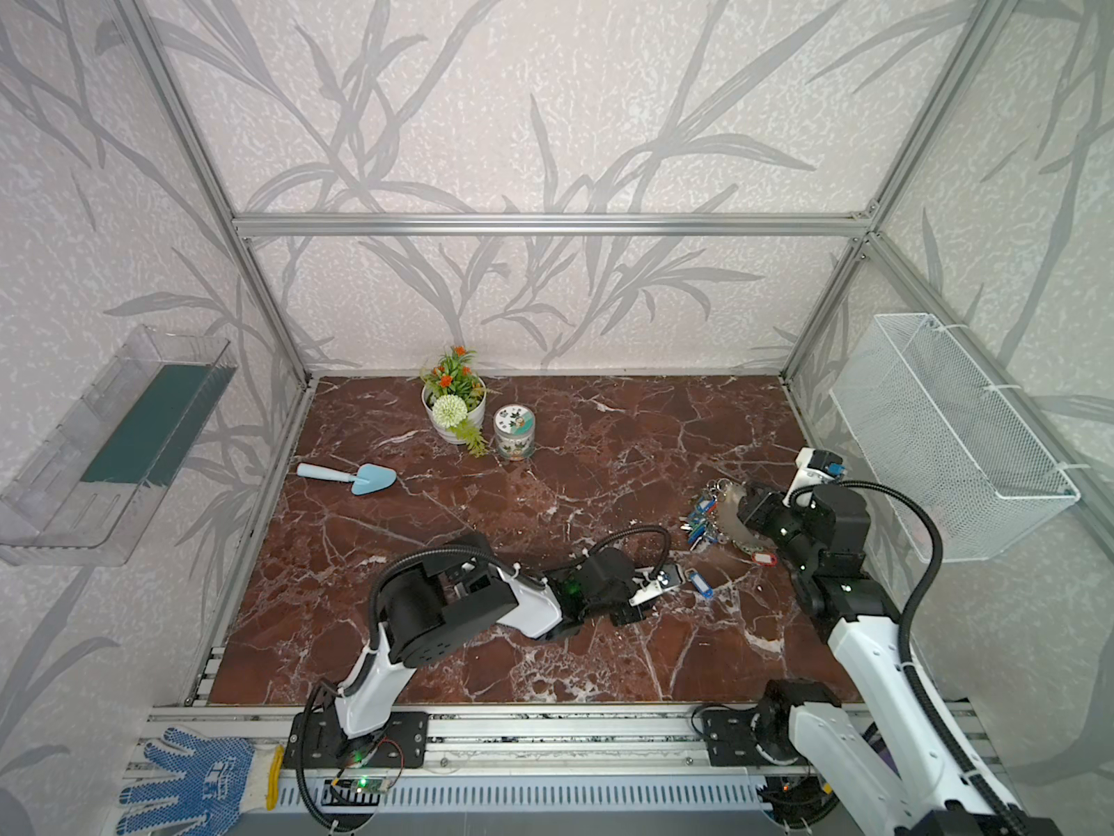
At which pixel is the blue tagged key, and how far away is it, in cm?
(695, 579), 91.0 cm
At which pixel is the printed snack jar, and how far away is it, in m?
(515, 425), 1.034 m
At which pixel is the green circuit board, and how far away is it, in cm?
(374, 784), 71.3 cm
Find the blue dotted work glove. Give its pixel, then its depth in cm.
(220, 782), 70.5 cm
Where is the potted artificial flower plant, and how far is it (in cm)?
(455, 398), 96.7 cm
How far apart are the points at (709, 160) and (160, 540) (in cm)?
111.9
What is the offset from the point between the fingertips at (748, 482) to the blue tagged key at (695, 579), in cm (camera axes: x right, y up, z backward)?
-5.5, -18.3, -8.9
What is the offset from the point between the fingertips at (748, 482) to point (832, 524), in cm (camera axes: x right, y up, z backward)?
0.0, -2.2, 22.3
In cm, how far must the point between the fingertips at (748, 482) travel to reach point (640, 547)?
24.0
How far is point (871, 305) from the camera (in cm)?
101.2
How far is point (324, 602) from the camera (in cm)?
88.8
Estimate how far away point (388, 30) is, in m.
0.76
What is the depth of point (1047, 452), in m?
0.64
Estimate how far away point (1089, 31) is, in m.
0.62
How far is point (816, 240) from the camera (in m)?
1.02
